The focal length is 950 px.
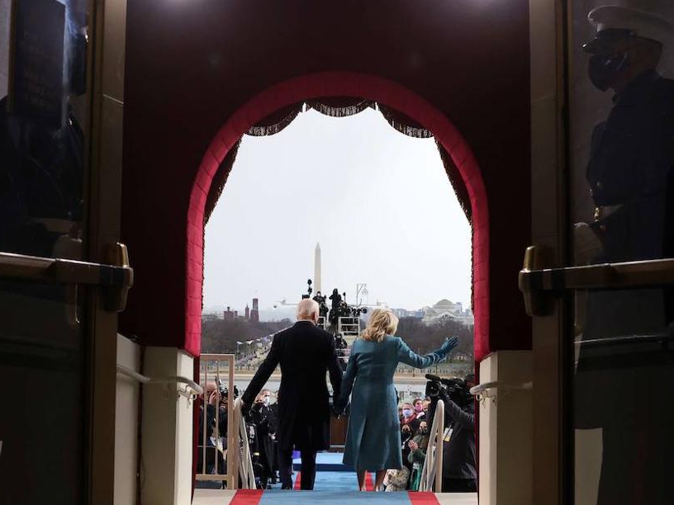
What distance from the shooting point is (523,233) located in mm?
5118

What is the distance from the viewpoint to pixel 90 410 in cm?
200

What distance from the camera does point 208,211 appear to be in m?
6.11

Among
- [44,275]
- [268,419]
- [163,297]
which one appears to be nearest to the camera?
[44,275]

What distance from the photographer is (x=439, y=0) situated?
536 cm

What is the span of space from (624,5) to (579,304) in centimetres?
64

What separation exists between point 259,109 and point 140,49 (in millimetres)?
724

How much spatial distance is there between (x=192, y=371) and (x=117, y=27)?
10.0 ft

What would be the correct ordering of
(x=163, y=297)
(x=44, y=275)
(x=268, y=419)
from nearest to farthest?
(x=44, y=275) < (x=163, y=297) < (x=268, y=419)

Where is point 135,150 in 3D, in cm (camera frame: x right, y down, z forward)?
(-108, -54, 511)

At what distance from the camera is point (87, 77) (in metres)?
2.08

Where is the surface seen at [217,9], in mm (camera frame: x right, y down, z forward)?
(-661, -1344, 5322)

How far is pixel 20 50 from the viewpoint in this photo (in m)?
1.89

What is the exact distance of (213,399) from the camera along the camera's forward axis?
7.06 m

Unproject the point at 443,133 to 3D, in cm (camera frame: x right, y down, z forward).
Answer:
(60, -67, 544)

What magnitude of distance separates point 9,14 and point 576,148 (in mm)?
1187

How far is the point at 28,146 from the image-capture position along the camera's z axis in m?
1.90

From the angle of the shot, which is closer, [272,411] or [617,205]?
[617,205]

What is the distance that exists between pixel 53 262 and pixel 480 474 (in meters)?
3.42

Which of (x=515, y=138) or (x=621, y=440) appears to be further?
(x=515, y=138)

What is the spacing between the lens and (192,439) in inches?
199

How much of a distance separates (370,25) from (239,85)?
804 millimetres

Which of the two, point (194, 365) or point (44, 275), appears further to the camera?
point (194, 365)
